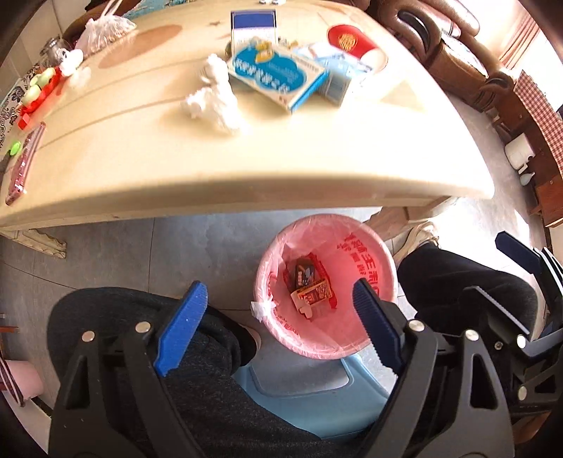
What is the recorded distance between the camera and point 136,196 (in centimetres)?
17.4

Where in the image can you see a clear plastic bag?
(105, 30)

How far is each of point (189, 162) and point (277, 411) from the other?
0.407 meters

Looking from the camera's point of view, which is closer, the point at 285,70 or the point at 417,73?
the point at 285,70

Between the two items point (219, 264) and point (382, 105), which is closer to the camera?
point (382, 105)

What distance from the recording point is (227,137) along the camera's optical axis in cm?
19.0

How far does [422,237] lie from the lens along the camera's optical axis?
0.581 metres

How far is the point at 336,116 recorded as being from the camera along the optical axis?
212mm

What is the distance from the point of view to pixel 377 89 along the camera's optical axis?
0.796 ft

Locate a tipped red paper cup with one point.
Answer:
(352, 40)

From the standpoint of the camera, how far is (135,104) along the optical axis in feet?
0.651

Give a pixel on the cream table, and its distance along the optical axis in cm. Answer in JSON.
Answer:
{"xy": [246, 169], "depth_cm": 18.1}

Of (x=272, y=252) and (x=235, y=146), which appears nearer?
(x=235, y=146)

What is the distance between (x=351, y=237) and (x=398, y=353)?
37.4 cm

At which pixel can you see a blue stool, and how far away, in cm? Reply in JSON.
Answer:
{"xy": [316, 398], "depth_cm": 31.9}

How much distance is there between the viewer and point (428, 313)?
381 mm

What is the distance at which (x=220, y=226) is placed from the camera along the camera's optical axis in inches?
25.31

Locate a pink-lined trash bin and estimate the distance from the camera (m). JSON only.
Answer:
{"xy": [366, 246], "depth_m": 0.412}

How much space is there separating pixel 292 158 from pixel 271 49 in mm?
140

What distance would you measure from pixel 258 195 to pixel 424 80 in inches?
16.19

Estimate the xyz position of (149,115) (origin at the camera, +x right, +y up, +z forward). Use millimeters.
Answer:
(-155, 130, 194)

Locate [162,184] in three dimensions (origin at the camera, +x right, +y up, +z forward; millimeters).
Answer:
(-108, 39, 172)
